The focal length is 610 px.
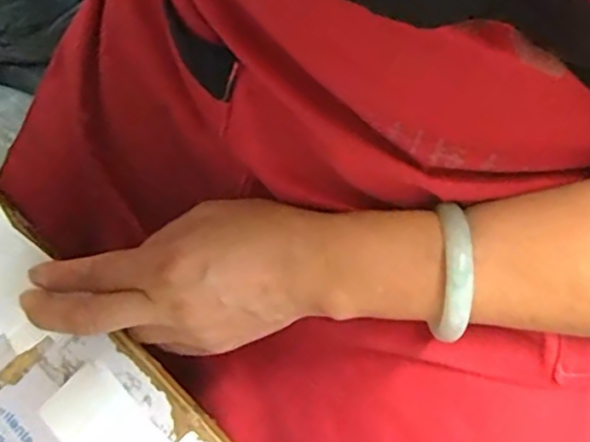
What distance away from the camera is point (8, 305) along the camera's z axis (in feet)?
1.075

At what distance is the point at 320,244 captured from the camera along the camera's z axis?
0.311 m

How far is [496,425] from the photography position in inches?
13.60

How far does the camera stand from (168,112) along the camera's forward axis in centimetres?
36.4

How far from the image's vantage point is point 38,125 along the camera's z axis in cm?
42.4

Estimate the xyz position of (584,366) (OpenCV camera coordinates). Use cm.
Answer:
(15.8, 8.0, 33.6)

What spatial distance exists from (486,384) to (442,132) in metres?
0.155

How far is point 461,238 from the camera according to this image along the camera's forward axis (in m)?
0.291

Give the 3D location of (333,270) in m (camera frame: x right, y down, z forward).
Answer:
(0.020, 0.025, 0.308)

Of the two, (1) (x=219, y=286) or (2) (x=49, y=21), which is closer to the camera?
(1) (x=219, y=286)

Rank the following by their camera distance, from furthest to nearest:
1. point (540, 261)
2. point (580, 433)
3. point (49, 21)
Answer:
point (49, 21) > point (580, 433) > point (540, 261)

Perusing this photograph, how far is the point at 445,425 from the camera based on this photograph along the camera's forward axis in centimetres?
35.3

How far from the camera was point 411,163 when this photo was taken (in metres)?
0.290

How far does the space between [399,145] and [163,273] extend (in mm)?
128

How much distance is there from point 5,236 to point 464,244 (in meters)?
0.238

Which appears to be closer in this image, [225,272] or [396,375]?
[225,272]

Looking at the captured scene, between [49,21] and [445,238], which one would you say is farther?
[49,21]

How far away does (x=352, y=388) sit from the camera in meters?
0.384

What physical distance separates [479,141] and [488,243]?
0.049 meters

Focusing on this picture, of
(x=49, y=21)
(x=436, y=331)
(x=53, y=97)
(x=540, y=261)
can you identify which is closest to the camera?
(x=540, y=261)

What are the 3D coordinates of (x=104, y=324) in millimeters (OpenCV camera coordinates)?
(-91, 49, 297)

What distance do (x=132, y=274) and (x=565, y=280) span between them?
0.662ft

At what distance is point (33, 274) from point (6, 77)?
0.774m
